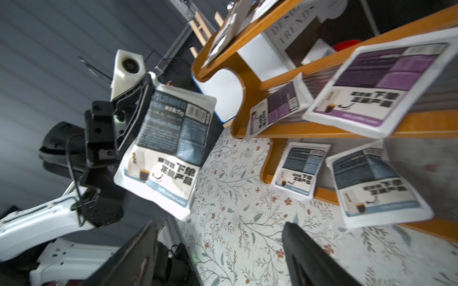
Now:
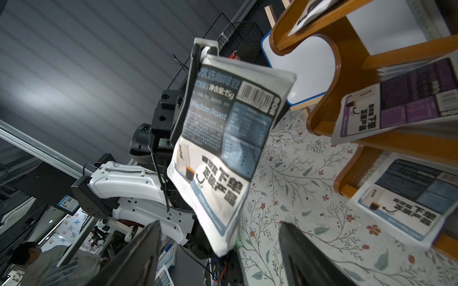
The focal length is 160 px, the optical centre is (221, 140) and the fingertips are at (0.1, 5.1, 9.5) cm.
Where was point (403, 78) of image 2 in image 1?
[276, 93]
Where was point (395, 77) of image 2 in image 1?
[273, 93]
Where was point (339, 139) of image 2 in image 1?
[249, 136]
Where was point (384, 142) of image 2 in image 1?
[277, 132]
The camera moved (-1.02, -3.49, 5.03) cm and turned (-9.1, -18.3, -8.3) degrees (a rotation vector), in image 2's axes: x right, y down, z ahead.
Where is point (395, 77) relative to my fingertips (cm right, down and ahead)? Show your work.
In image 1: (273, 93)
Lens distortion: small, but non-square pixels can throw off triangulation
Depth: about 19.6 cm
Right of the camera: about 21.3 cm
Down from the camera: about -7.1 cm
From the fingertips = (right, down, depth) - fingertips = (21.3, -7.1, 19.6) - (0.1, 5.1, 9.5) = (21.2, -12.2, 10.1) cm
Is that point where the fingertips would close? no
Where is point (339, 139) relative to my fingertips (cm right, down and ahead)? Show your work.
In image 1: (249, 136)
Lens distortion: small
Corrected for the turn = (249, 136) rotated by (9.1, 18.3, 8.3) degrees = (310, 117)
Shift in x = 310 - 339 = -29 px
Pixels from centre = 310 - 221 = 89 px
Depth = (focal length * move right - pixels from centre * move ahead) / shift = (160 * (-1.02) - 89 * 5.03) / (-29) = (-163.2 - 447.67) / (-29) = -610.87 / (-29) = 21.1 cm
Right of the camera = (x - centre x) * depth / focal length = (339 - 221) * 21.1 / 160 = 15.6 cm
Down from the camera = (y - centre y) * depth / focal length = (139 - 140) * 21.1 / 160 = -0.1 cm
From the fingertips = (right, down, depth) - fingertips = (15.6, -0.1, 21.1) - (0.1, 5.1, 9.5) = (15.5, -5.2, 11.6) cm
Is that point where the fingertips would close? no
